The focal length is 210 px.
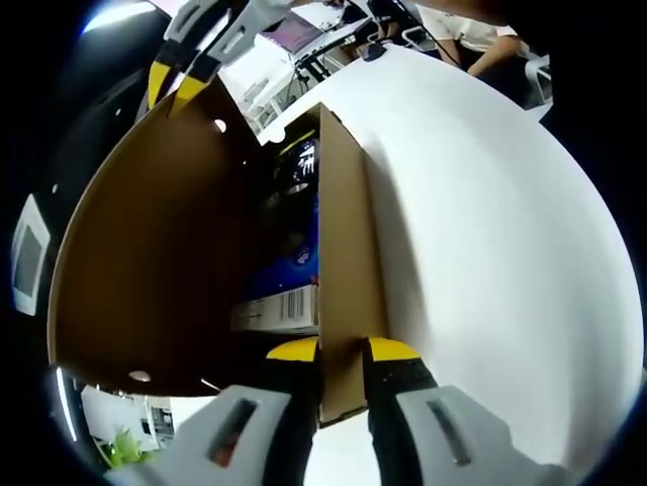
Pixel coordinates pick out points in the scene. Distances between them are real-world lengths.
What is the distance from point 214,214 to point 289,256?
4.57 inches

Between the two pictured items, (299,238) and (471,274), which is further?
(299,238)

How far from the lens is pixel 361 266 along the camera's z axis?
0.158 meters

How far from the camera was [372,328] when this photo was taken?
5.64 inches

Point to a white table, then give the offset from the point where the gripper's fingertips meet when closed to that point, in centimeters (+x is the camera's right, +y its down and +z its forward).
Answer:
(485,263), offset (11.5, -3.7, 0.8)

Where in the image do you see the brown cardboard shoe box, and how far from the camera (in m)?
(349, 253), 0.150 m

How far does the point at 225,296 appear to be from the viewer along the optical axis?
8.07 inches

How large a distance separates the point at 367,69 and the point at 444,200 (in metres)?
0.467

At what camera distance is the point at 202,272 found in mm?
188

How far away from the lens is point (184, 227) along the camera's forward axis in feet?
0.581

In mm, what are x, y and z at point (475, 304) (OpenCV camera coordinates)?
(101, 42, 127)

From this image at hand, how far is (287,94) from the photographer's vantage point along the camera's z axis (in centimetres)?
217.6

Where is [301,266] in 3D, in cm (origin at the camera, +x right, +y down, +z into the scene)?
(-2.8, 1.7, 17.2)

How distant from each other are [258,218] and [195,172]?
3.87 inches

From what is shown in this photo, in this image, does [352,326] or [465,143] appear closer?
[352,326]

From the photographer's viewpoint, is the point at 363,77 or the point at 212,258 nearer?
the point at 212,258

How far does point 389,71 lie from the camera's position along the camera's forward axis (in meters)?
0.331

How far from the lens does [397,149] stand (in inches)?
9.09

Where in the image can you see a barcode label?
(275, 309)

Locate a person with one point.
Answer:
[465,30]

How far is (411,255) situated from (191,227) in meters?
0.219
